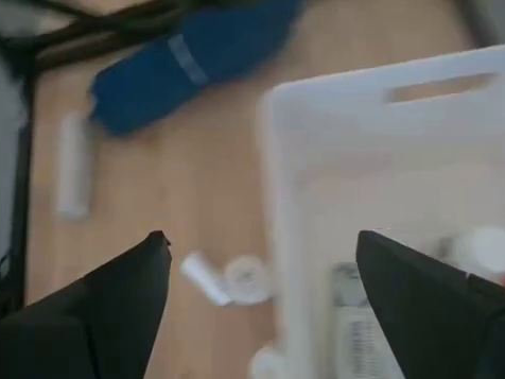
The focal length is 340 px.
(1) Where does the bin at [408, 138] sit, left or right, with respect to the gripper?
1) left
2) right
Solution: 2)
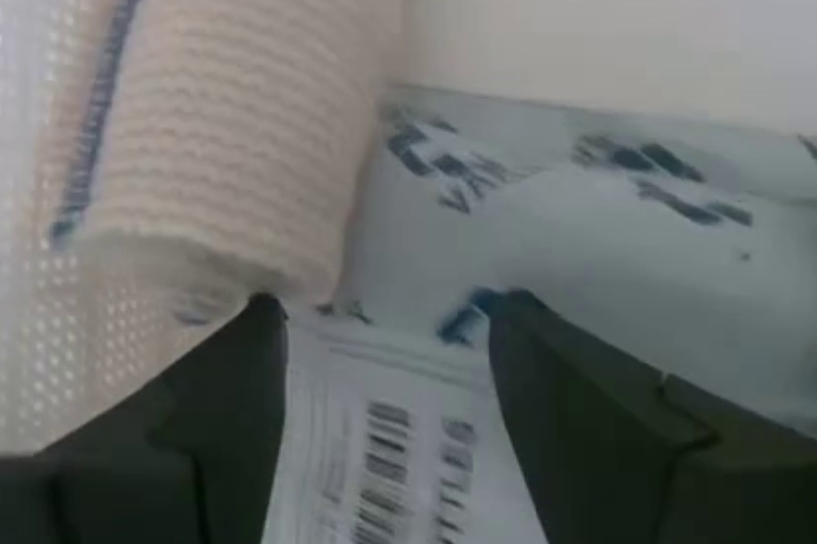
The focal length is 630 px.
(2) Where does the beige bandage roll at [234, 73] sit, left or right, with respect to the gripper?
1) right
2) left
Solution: 2)
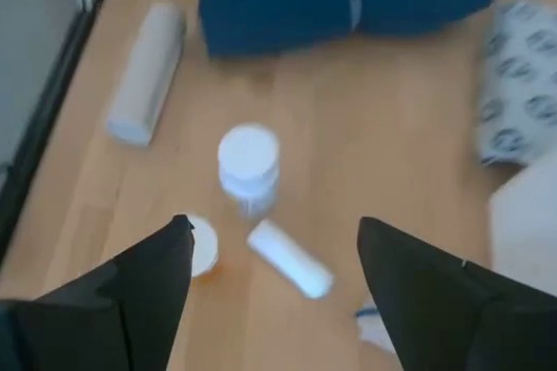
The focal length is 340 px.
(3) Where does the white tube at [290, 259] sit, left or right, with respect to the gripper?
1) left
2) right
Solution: 2)
